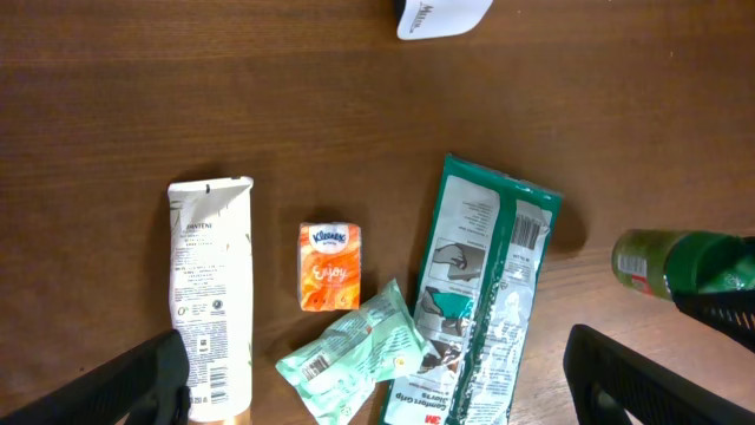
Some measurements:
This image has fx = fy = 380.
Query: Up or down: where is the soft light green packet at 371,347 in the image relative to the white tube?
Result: Down.
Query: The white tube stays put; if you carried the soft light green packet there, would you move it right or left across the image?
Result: Left.
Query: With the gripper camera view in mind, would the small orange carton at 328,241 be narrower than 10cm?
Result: Yes.
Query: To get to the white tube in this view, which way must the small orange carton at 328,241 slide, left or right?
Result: Left.
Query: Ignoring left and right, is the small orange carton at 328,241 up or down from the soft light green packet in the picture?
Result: Up.
